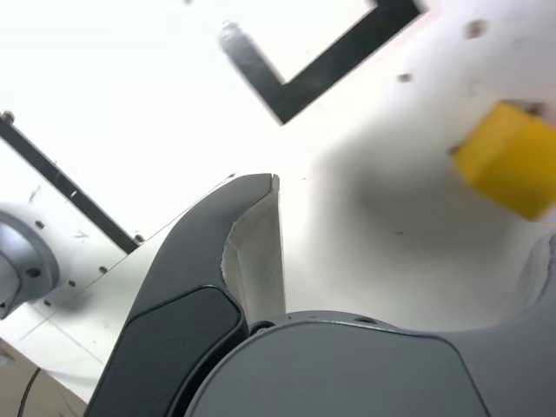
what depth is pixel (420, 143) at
Roughly 20.2 cm from the viewpoint.
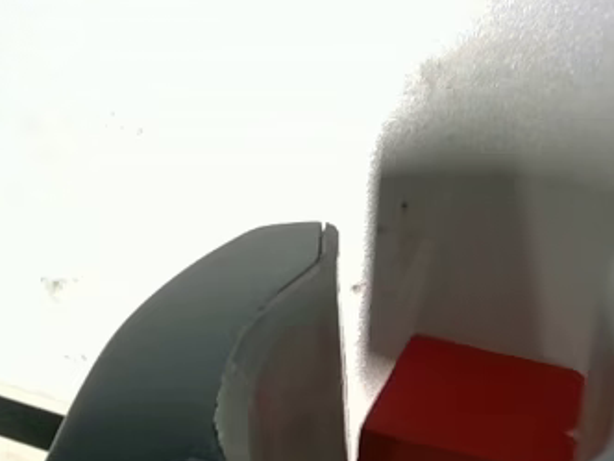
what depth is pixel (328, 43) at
Roughly 15.4 cm from the viewpoint.
